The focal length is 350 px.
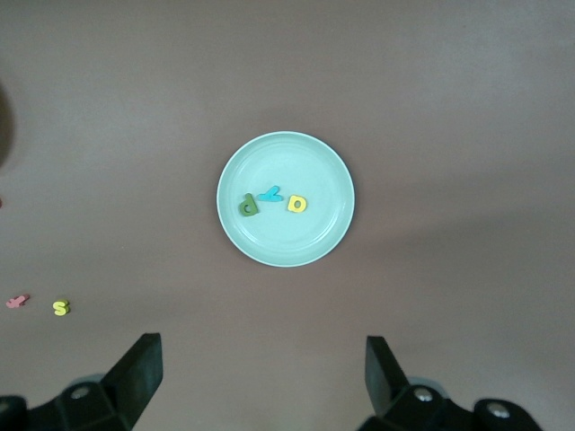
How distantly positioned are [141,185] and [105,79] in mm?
156

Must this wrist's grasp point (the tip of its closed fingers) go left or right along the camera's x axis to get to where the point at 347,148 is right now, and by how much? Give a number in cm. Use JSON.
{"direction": "right", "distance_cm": 9.5}

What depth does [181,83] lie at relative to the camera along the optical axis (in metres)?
0.491

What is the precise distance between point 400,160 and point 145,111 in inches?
14.85

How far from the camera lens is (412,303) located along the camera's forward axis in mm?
563

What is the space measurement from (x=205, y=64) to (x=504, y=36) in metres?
0.416

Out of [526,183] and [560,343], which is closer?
[526,183]

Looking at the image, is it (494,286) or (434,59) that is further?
(494,286)

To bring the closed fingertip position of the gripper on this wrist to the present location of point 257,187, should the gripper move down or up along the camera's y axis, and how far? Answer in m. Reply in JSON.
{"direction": "up", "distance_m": 0.104}

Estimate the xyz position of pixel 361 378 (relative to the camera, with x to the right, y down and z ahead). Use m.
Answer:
(0.123, 0.278, 0.594)

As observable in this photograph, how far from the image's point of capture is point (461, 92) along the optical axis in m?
0.491

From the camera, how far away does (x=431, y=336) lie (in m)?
0.575

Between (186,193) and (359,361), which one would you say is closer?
(186,193)

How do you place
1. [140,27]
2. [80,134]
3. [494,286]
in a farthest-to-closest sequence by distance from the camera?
[494,286] → [80,134] → [140,27]

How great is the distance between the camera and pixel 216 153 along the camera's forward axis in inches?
20.19

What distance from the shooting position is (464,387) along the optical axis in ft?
1.955

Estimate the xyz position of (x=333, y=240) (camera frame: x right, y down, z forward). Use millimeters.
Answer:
(65, 35, 518)

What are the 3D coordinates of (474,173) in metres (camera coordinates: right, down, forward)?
(0.276, -0.065, 0.516)

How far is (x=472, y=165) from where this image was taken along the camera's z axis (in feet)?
1.685

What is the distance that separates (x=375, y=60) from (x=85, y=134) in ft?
1.417

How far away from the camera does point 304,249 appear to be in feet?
1.751

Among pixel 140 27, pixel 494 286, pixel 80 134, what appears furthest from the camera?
pixel 494 286

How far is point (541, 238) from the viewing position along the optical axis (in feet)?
1.761

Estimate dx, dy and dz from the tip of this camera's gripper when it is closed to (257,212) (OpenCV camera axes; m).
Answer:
(-0.038, -0.067, 0.361)

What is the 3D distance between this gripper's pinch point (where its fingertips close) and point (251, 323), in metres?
0.429

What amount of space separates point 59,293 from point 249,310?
311 mm

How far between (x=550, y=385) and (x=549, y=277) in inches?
7.85
